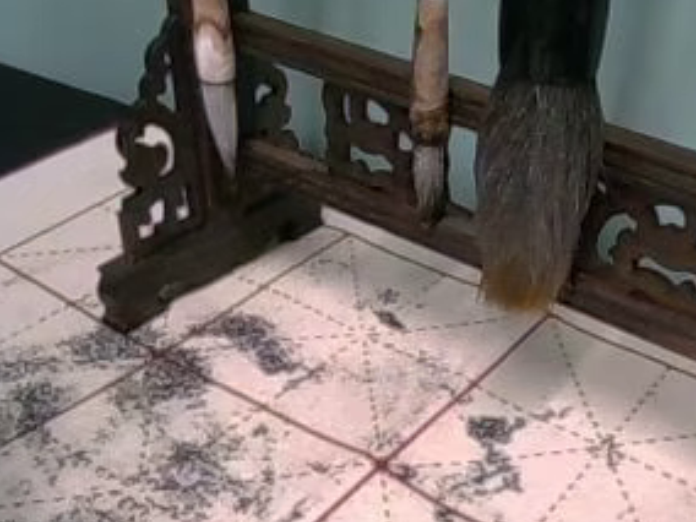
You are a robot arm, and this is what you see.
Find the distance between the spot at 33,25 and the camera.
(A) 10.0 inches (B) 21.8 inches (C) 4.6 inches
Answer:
B
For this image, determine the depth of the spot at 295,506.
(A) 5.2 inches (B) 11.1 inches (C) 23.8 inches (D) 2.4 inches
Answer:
B
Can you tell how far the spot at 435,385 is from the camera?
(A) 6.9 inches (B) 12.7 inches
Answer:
B
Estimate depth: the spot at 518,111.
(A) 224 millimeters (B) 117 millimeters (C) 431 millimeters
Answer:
A
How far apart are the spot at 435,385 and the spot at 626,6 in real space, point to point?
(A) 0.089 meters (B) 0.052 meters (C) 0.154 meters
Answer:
C
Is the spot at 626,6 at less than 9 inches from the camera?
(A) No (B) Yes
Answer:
A
